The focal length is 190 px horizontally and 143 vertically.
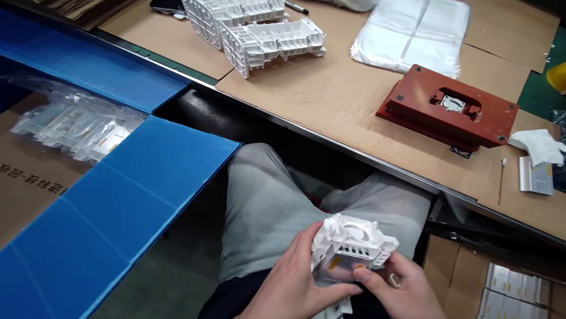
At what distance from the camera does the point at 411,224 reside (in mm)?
377

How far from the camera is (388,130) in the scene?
0.329m

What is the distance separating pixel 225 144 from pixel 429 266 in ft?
2.068

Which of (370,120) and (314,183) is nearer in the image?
(370,120)

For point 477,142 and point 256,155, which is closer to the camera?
point 477,142

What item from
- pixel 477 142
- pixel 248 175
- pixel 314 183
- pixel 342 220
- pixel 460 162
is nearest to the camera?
pixel 342 220

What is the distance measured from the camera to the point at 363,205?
0.443 m

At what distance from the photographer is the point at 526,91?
329 millimetres

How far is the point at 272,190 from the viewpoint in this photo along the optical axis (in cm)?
44.7

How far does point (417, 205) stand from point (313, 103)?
0.368 m

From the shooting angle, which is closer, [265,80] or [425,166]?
[425,166]

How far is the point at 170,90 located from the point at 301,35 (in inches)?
11.45

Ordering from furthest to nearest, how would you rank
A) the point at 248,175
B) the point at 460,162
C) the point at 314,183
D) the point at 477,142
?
the point at 314,183 > the point at 248,175 > the point at 460,162 > the point at 477,142

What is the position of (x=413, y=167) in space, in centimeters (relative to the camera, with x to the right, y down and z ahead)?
(23.0, 1.9, 30.5)

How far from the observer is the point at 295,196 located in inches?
18.19

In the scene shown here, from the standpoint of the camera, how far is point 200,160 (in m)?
0.297

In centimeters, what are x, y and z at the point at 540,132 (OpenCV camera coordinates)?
(52.2, -7.2, 29.9)

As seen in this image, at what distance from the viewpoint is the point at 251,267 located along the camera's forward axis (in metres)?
0.359

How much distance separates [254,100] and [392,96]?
24.2 centimetres

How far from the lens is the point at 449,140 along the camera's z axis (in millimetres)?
296

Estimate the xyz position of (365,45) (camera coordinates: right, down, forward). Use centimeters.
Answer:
(16.7, -30.8, 35.8)

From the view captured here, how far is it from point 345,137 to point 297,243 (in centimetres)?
23.0

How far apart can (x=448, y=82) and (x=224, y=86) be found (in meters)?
0.395
